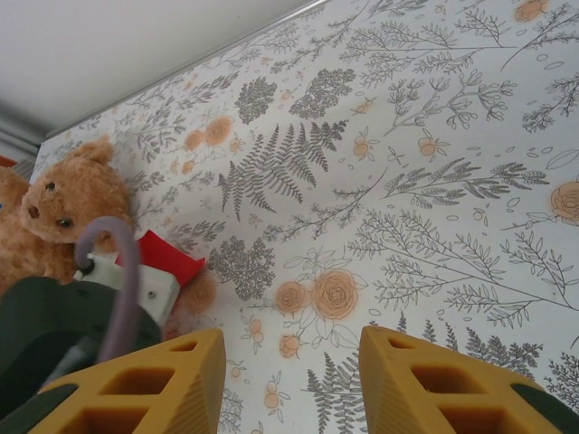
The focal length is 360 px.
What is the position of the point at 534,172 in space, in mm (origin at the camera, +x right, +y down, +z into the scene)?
(166, -30, 241)

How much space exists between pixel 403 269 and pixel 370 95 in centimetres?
16.8

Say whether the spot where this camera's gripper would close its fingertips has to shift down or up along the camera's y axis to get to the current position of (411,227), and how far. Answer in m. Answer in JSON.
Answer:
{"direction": "up", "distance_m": 0.026}

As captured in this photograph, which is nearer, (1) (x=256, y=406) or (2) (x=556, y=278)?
(2) (x=556, y=278)

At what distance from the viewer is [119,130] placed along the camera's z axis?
0.56 meters

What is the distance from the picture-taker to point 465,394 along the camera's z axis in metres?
0.06

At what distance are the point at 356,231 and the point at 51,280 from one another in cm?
21.2

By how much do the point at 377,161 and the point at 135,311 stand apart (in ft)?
0.72

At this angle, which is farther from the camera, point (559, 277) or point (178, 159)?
point (178, 159)

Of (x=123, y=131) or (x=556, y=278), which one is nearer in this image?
(x=556, y=278)

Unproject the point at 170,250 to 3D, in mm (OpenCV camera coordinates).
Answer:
(-123, 35, 365)

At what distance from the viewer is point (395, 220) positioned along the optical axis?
28.1cm

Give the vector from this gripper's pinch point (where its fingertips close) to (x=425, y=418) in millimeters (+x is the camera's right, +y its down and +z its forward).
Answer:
(21, -2, -38)

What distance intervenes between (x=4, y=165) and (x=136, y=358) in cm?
86.5

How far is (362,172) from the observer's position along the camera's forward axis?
0.31 meters

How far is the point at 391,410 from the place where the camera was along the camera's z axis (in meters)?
0.07

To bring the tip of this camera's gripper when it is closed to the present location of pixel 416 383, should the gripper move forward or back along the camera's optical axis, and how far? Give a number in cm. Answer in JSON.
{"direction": "back", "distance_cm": 2.9}

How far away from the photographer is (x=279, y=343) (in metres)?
0.30

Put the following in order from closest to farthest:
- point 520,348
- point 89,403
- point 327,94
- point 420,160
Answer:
1. point 89,403
2. point 520,348
3. point 420,160
4. point 327,94

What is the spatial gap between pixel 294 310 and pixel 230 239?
10.7 centimetres

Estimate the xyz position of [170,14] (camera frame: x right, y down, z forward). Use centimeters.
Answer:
(-16.4, -27.6, 48.4)

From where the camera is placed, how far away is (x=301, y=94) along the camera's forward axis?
0.38 meters

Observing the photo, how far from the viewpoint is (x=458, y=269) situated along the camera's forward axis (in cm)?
24.6

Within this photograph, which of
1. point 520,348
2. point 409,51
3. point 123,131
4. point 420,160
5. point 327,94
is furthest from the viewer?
point 123,131

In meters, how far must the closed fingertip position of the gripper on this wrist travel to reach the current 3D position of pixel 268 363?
0.22

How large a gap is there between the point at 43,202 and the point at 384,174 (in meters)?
0.38

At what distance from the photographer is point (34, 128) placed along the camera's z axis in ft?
2.47
